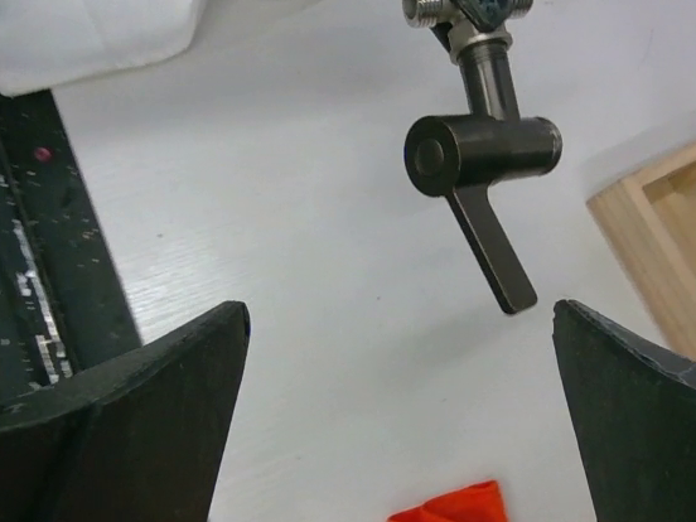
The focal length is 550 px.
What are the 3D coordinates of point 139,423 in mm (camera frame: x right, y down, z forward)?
(-34, 26, 93)

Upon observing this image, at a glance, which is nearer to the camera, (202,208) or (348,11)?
(202,208)

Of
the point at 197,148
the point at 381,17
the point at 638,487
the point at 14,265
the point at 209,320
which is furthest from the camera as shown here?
the point at 381,17

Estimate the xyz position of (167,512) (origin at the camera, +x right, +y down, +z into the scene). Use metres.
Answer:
(-0.033, 0.046, 0.104)

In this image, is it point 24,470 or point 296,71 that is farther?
point 296,71

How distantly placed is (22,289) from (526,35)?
45.8 centimetres

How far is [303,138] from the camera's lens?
1.407 feet

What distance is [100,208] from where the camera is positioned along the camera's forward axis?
389 mm

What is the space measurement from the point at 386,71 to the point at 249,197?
0.163 metres

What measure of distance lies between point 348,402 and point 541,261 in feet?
0.635

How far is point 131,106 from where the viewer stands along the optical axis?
412 millimetres

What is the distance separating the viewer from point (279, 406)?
1.226ft

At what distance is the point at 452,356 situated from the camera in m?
0.402

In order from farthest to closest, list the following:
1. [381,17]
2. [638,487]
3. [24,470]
1. [381,17]
2. [638,487]
3. [24,470]

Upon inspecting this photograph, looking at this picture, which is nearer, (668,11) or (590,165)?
(590,165)

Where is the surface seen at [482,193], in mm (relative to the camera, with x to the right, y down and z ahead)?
(49, -25, 194)

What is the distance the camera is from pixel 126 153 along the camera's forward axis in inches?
15.84

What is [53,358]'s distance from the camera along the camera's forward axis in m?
0.356

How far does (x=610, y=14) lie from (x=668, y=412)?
1.858 feet

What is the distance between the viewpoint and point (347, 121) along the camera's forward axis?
44.0 cm

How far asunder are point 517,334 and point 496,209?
104 millimetres

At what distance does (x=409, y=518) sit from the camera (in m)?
0.359

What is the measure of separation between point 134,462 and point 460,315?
342 mm
